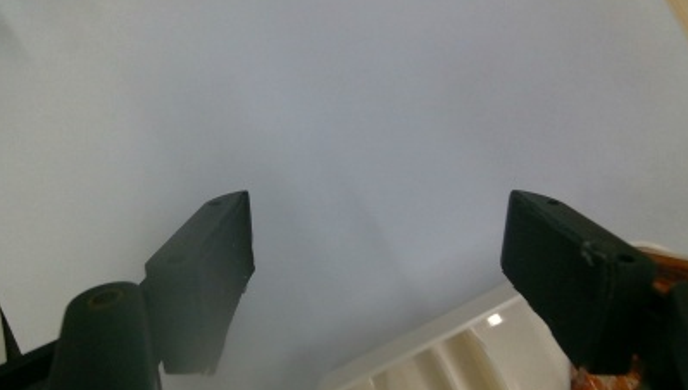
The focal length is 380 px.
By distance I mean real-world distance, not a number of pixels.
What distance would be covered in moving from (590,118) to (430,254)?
0.468 ft

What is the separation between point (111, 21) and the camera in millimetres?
261

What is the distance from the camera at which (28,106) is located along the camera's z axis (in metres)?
0.262

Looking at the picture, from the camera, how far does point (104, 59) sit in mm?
261

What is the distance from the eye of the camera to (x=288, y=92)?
0.842 feet

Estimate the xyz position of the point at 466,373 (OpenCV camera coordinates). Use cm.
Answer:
(8.0, 11.6, 24.4)

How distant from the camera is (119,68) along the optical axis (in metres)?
0.260

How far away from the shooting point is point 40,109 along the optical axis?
0.261 meters

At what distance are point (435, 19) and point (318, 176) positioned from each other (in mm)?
135

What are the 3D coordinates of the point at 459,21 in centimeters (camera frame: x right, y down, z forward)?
(7.9, -11.9, 25.5)

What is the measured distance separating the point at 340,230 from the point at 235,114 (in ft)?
0.352

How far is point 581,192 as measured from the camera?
0.822 feet

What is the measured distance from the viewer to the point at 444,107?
254 millimetres

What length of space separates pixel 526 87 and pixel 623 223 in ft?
0.367
